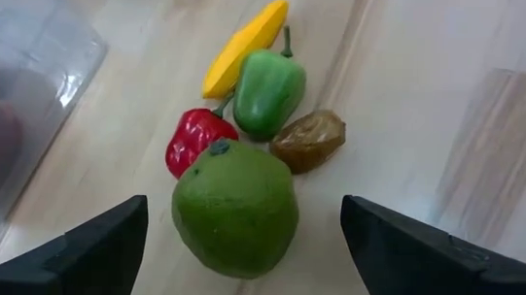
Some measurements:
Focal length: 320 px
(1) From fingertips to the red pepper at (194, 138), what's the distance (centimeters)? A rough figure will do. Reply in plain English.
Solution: Distance from the fingertips to the red pepper at (194, 138): 4 cm.
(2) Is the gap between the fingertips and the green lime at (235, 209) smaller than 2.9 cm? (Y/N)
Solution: Y
